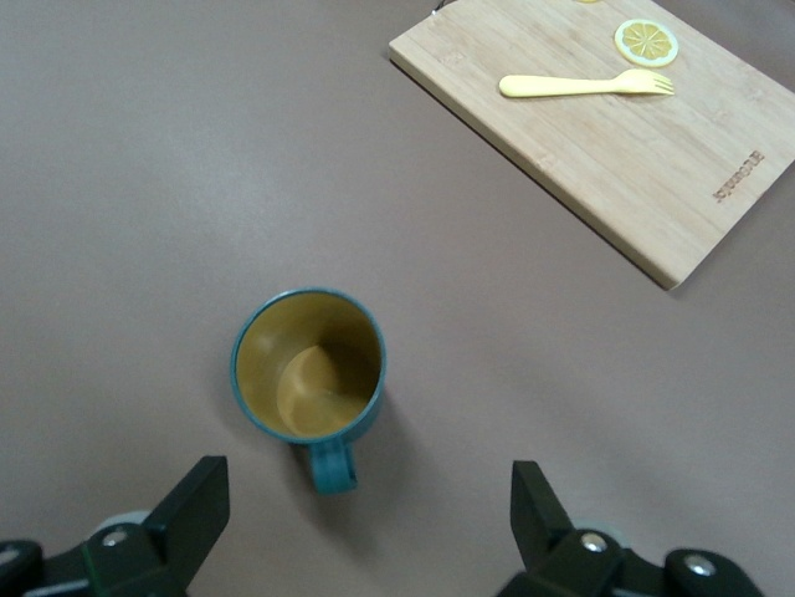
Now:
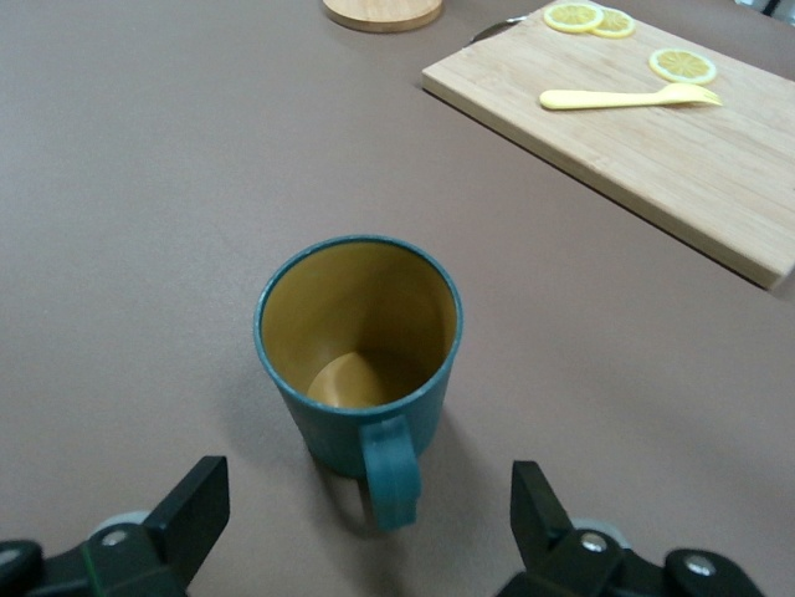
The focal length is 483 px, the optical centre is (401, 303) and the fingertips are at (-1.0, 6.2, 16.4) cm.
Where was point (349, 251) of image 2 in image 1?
[304, 298]
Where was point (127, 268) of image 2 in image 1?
[118, 257]
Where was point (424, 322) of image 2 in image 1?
[367, 339]
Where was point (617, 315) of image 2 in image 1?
[540, 313]
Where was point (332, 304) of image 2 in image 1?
[294, 325]
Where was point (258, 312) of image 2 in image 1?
[234, 353]
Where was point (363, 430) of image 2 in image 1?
[311, 448]
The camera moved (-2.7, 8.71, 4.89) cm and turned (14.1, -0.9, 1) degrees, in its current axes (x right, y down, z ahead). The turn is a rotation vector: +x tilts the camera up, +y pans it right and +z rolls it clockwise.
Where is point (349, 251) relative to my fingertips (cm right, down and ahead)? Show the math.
Same point in image 1: (304, 298)
Lens distortion: small
Without the rotation = (304, 298) rotated by (-14.1, 0.9, -1) degrees = (310, 421)
Parallax in y = 421 - 251 = 170 px
Pixels from centre = 421 - 303 = 118 px
Depth = (focal length * move down - pixels from centre * move ahead) / parallax = (483 * 8.71 - 118 * 4.89) / 170 = (4206.93 - 577.02) / 170 = 3629.91 / 170 = 21.4 cm
Right of the camera = (x - centre x) * depth / focal length = (349 - 401) * 21.4 / 483 = -2.3 cm
Down from the camera = (y - centre y) * depth / focal length = (251 - 303) * 21.4 / 483 = -2.3 cm
From the fingertips = (right, down, depth) - fingertips = (-2.3, -2.3, 21.4) - (-1.0, 6.2, 16.4) = (-1.3, -8.5, 5.0) cm
Is that point where the fingertips would close? no
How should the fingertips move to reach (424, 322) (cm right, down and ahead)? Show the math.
Same point in image 1: (367, 339)
Lens distortion: small
Without the rotation = (367, 339) rotated by (-14.1, 0.9, -1) degrees = (375, 464)
Parallax in y = 464 - 322 = 142 px
Pixels from centre = 464 - 303 = 161 px
Depth = (focal length * move down - pixels from centre * move ahead) / parallax = (483 * 8.71 - 161 * 4.89) / 142 = (4206.93 - 787.29) / 142 = 3419.64 / 142 = 24.1 cm
Right of the camera = (x - centre x) * depth / focal length = (424 - 401) * 24.1 / 483 = 1.1 cm
Down from the camera = (y - centre y) * depth / focal length = (322 - 303) * 24.1 / 483 = 0.9 cm
From the fingertips = (right, down, depth) - fingertips = (1.1, 0.9, 24.1) - (-1.0, 6.2, 16.4) = (2.1, -5.3, 7.7) cm
Is that point where the fingertips would close? no
